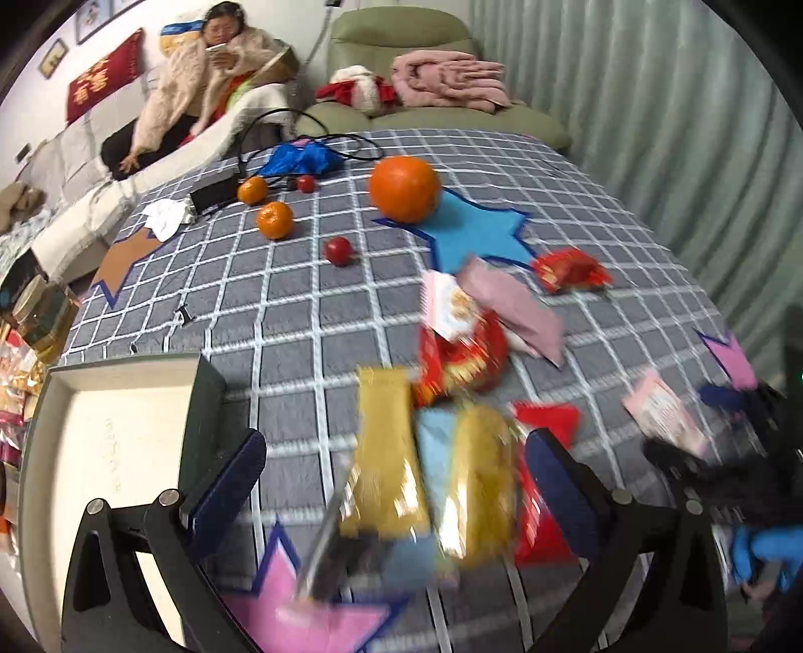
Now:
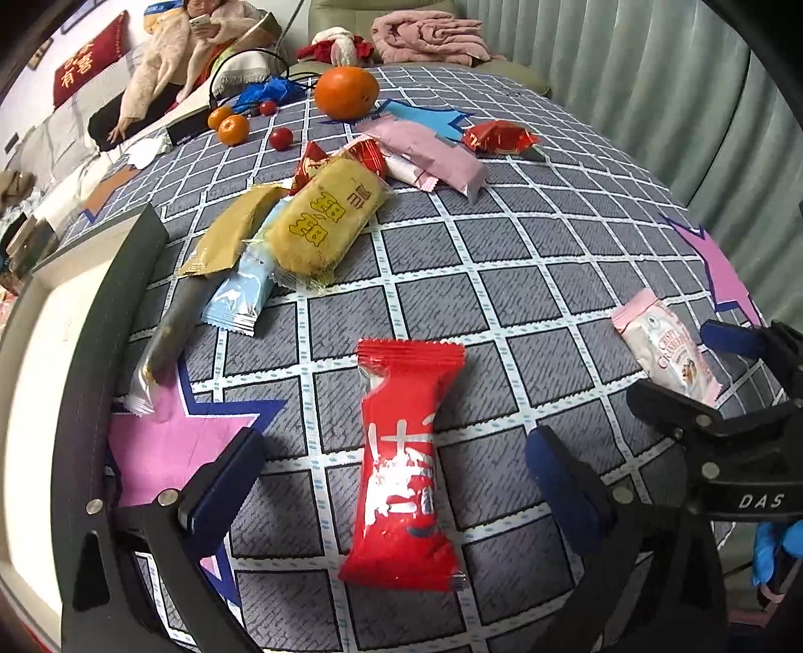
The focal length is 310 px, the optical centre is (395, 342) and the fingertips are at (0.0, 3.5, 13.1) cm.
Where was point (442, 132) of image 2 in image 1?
[512, 254]
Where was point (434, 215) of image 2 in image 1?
[525, 397]
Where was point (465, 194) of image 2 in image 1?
[557, 367]
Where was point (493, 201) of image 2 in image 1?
[571, 370]
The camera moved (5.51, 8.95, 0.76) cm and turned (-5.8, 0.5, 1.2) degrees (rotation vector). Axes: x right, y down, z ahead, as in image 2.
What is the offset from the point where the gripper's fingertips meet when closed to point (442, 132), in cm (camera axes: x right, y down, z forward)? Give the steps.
Match in image 1: (512, 254)
Lens distortion: too large to triangulate
Depth: about 24.0 cm
Right of the camera: about 4.4 cm
Down from the camera: about -19.7 cm
From the fingertips = (right, down, depth) - fingertips = (4.4, -19.7, 24.0) - (0.0, 3.5, 13.1) = (4.4, -23.2, 10.9) cm
Between the fingers? no
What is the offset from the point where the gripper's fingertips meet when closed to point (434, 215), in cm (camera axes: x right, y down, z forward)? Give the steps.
Match in image 1: (525, 397)
Lens distortion: too large to triangulate
Depth: about 17.1 cm
Right of the camera: about 2.3 cm
Down from the camera: about -7.5 cm
From the fingertips = (right, down, depth) - fingertips = (2.3, -7.5, 17.1) - (0.0, 3.5, 13.1) = (2.3, -11.0, 4.0) cm
Between the fingers? no
